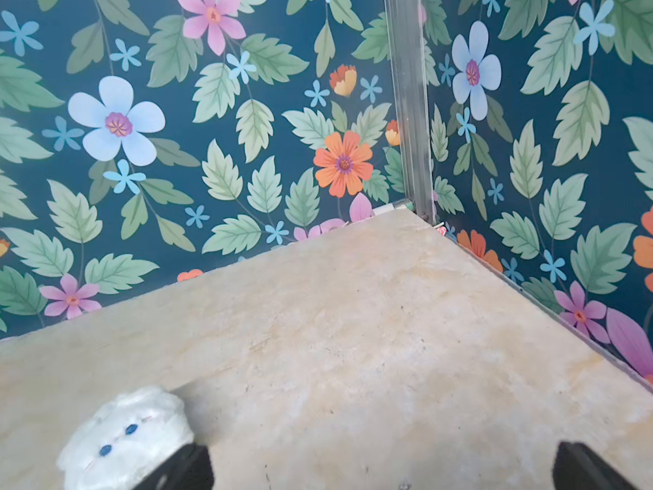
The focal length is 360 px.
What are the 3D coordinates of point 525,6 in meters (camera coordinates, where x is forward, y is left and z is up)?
(0.298, -0.170, 0.188)

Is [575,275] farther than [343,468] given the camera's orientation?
Yes

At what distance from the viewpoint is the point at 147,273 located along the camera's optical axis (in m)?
0.502

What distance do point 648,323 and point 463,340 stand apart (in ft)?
0.463

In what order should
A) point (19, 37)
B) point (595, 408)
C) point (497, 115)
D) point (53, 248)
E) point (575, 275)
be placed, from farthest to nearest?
point (53, 248)
point (19, 37)
point (497, 115)
point (575, 275)
point (595, 408)

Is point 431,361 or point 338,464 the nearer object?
point 338,464

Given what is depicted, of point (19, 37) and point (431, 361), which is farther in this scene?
point (19, 37)

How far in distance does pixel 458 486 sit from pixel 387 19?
19.16 inches

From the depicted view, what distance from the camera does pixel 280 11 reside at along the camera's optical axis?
443mm

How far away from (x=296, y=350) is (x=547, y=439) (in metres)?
0.205

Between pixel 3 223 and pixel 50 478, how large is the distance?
0.966 feet

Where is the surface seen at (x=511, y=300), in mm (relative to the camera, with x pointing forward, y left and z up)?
(329, -177, -49)

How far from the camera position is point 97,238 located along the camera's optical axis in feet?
1.559

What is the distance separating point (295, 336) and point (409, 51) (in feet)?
1.187

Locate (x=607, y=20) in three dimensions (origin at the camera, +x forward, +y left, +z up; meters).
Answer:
(0.237, -0.195, 0.145)

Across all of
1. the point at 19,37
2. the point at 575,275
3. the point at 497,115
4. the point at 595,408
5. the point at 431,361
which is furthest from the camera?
the point at 19,37

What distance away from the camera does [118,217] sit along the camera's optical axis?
47.4 centimetres

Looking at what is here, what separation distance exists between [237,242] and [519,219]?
14.12 inches

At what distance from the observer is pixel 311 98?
1.594 ft

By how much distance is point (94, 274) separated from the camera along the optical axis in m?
0.487

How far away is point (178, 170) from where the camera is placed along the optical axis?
0.474 meters

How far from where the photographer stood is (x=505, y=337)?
292mm

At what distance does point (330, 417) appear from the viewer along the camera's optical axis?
0.861 feet
